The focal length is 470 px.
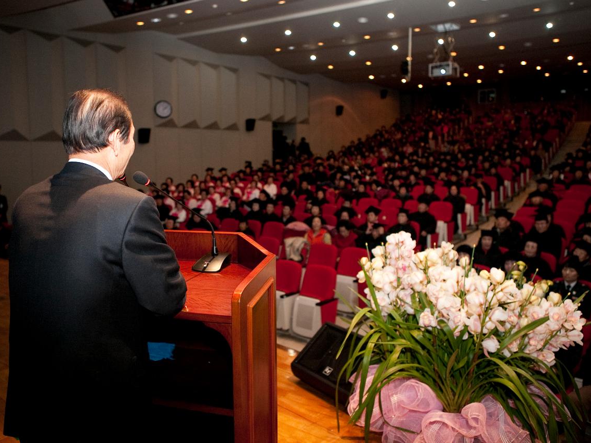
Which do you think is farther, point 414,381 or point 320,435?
point 320,435

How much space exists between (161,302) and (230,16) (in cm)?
1074

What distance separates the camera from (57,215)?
1129mm

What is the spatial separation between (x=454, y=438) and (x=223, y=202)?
9.49 metres

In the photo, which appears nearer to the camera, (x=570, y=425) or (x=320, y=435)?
(x=570, y=425)

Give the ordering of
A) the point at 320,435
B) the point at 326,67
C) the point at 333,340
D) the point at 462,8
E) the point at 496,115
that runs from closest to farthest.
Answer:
the point at 320,435, the point at 333,340, the point at 462,8, the point at 326,67, the point at 496,115

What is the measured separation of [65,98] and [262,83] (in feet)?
24.9

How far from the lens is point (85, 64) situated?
11.1 m

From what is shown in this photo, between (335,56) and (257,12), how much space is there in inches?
200

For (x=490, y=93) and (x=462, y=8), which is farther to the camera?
(x=490, y=93)

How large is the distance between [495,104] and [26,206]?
86.7 feet

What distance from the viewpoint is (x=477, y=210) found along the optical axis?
9.32 meters

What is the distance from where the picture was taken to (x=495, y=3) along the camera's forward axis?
9.45m

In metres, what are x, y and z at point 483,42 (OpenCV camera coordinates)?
(5.00, -4.75, 12.58)

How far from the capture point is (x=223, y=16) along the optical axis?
10.6 metres

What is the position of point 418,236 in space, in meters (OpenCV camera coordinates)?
(1.82, 0.22, 6.99)

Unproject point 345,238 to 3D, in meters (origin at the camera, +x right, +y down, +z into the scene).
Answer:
(0.74, 0.25, 7.00)

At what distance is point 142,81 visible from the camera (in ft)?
41.3

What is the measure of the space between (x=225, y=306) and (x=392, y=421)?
632mm

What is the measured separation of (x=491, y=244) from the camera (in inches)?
242

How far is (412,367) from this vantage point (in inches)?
60.2

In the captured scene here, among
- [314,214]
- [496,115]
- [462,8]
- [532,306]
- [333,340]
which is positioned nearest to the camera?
[532,306]

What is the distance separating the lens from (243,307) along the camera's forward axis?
1284 mm
